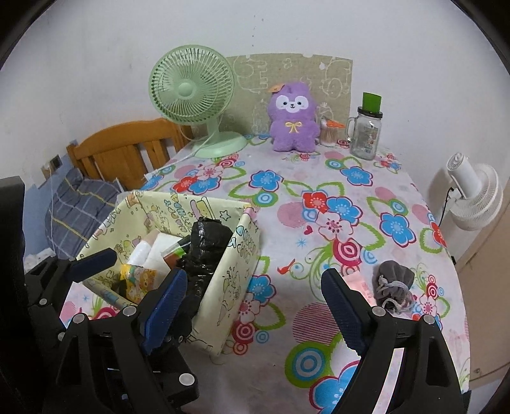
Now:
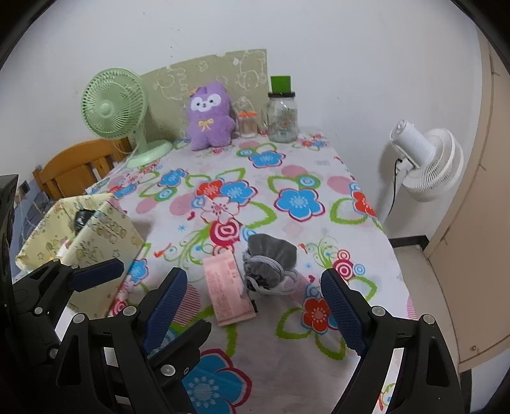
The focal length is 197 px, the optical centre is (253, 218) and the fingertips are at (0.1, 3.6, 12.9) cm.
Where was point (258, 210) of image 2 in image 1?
[369, 233]
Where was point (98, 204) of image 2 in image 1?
[217, 212]
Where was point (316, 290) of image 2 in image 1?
[420, 307]
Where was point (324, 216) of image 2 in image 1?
[416, 243]
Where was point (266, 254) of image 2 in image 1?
[399, 279]
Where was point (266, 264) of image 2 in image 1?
[402, 288]
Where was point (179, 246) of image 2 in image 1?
[305, 262]
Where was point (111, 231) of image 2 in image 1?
[248, 249]
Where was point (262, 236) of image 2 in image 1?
[394, 263]
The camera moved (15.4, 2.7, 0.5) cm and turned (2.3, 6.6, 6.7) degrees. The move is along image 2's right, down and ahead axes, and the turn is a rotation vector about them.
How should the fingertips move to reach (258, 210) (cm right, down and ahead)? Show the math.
In image 1: (369, 233)
Lens distortion: too large to triangulate
Depth ~ 30.2 cm
Right of the camera ~ 0.9 cm
Down from the camera ~ -1.1 cm
Offset = (right, down, depth) - fingertips = (0.9, -1.1, 30.2) - (0.1, 3.6, 12.9) = (0.8, -4.7, 17.3) cm
Between the fingers? no
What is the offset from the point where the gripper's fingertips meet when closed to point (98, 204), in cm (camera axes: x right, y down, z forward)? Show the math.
In image 1: (217, 212)
Lens distortion: too large to triangulate
Depth ~ 21.8 cm
Right of the camera ~ -22.3 cm
Down from the camera ~ -1.9 cm
Offset = (right, down, depth) - fingertips = (-22.3, -1.9, 21.8) - (0.1, 3.6, 12.9) = (-22.4, -5.5, 8.9) cm
Between the fingers? no
